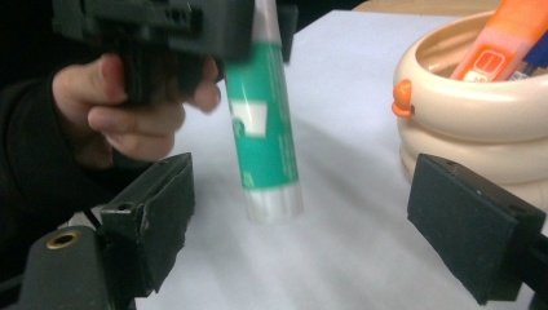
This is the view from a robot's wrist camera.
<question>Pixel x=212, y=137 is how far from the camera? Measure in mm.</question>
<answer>380mm</answer>
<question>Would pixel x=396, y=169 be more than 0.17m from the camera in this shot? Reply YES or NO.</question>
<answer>YES</answer>
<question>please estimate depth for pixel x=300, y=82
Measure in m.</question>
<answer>0.404m</answer>
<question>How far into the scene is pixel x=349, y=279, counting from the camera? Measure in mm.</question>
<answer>186mm</answer>
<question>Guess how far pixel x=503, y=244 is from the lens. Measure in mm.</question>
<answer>61mm</answer>
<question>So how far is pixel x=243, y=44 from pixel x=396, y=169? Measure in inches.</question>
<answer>7.2in</answer>
